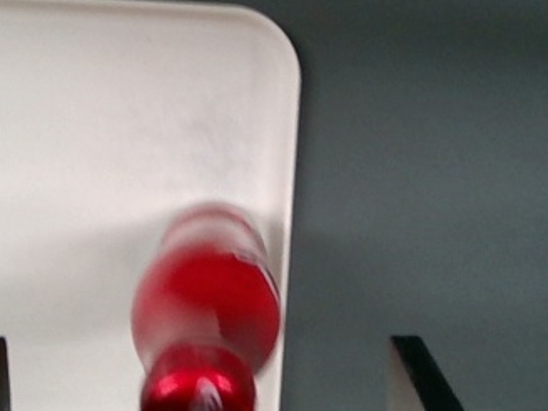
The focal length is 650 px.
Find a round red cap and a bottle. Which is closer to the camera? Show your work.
Round red cap: pixel (199, 395), depth ≈ 14.6 cm
Bottle: pixel (208, 298), depth ≈ 19.2 cm
Depths: 14.6 < 19.2
Closer to the camera: round red cap
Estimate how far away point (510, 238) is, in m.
0.335
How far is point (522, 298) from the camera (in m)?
0.336
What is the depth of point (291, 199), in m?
0.326
